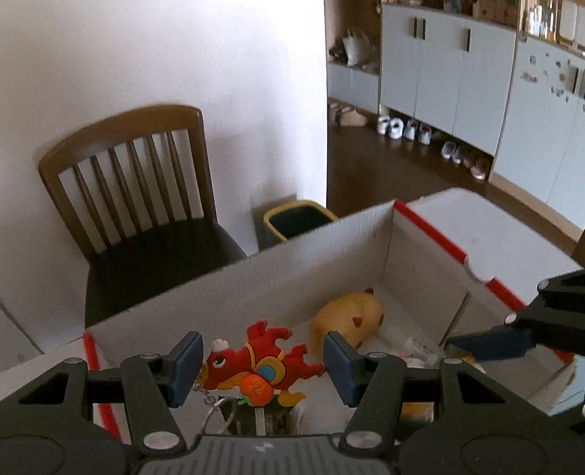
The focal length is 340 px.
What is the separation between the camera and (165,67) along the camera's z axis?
0.783 m

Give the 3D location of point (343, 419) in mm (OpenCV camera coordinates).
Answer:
(44, 146, 250)

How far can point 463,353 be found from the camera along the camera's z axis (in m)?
0.168

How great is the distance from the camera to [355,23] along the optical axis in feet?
7.882

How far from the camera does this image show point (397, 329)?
311mm

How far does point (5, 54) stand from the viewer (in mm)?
501

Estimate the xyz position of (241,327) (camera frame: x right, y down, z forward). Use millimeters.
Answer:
(-42, 74, 277)

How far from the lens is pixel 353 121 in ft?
8.240

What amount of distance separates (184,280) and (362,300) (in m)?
0.605

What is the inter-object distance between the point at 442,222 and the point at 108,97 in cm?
80.3

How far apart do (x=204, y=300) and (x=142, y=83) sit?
0.765m

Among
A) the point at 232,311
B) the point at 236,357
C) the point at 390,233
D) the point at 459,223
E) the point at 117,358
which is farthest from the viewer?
the point at 459,223

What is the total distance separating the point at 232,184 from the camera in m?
1.123

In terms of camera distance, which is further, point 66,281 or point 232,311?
point 66,281

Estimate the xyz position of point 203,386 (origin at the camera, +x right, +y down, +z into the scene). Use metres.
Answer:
(-0.039, 0.066, 0.139)

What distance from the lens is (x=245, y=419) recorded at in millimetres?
212

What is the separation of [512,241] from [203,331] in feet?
1.374

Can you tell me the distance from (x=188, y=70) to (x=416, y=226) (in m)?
0.797

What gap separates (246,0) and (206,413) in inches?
38.21

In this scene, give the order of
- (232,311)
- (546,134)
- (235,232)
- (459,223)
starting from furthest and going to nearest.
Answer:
(546,134), (235,232), (459,223), (232,311)

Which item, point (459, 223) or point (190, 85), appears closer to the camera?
point (459, 223)

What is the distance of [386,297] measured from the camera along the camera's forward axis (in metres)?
0.346

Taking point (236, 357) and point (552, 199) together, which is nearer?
point (236, 357)
